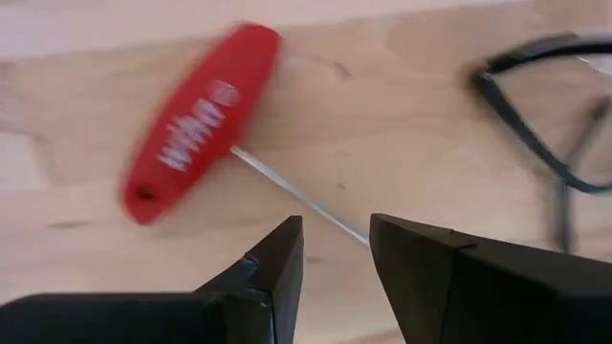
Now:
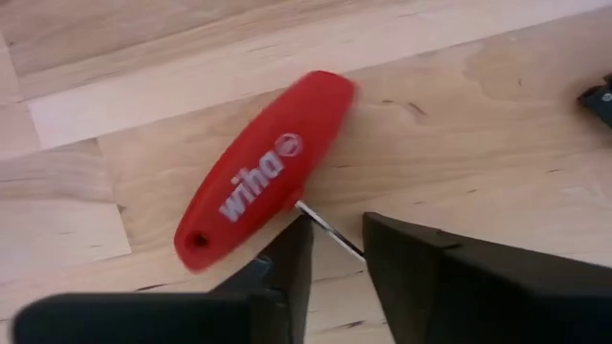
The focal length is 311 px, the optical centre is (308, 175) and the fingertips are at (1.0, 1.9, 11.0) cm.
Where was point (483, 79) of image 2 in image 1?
[397, 50]
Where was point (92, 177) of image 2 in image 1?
[7, 104]
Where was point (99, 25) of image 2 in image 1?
out of view
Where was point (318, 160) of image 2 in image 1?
[252, 109]
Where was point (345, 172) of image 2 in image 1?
[274, 121]
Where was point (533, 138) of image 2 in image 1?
[434, 105]
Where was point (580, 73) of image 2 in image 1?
[472, 56]
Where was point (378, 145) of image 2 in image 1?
[305, 99]
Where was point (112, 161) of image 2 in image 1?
[30, 88]
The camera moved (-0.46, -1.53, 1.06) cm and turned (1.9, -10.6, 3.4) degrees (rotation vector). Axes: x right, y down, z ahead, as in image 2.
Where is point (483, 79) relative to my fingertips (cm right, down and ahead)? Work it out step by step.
In image 1: (397, 50)
Lens distortion: small
With the camera's turn undone = (397, 50) rotated by (-1.9, 10.6, -3.4) degrees = (454, 46)
Disparity in y = 46 - 79 = -33 px
Pixels from centre = 46 - 175 = -129 px
Depth = (focal length · move down - pixels from centre · move ahead) / disparity = (311 · (-1.53) - (-129) · 1.06) / (-33) = (-475.83 - (-136.74)) / (-33) = -339.09 / (-33) = 10.3 cm
Right of the camera = (x - centre x) · depth / focal length = (483 - 308) · 10.3 / 311 = 5.8 cm
Down from the camera = (y - centre y) · depth / focal length = (79 - 175) · 10.3 / 311 = -3.2 cm
From the fingertips = (right, down, depth) - fingertips = (5.8, -3.2, 10.3) - (1.0, 1.9, 11.0) = (4.8, -5.1, -0.7) cm
Between the fingers? no
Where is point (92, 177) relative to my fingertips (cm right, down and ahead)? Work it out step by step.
In image 1: (7, 104)
Lens distortion: small
With the camera's turn undone = (7, 104) rotated by (-1.9, 10.6, -3.4) degrees = (101, 138)
Disparity in y = 138 - 177 = -39 px
Pixels from centre = 138 - 175 = -37 px
Depth = (focal length · move down - pixels from centre · move ahead) / disparity = (311 · (-1.53) - (-37) · 1.06) / (-39) = (-475.83 - (-39.22)) / (-39) = -436.61 / (-39) = 11.2 cm
Right of the camera = (x - centre x) · depth / focal length = (92 - 308) · 11.2 / 311 = -7.8 cm
Down from the camera = (y - centre y) · depth / focal length = (177 - 175) · 11.2 / 311 = 0.1 cm
From the fingertips = (right, down, depth) - fingertips = (-7.8, 0.1, 11.2) - (1.0, 1.9, 11.0) = (-8.8, -1.8, 0.2) cm
Between the fingers? no
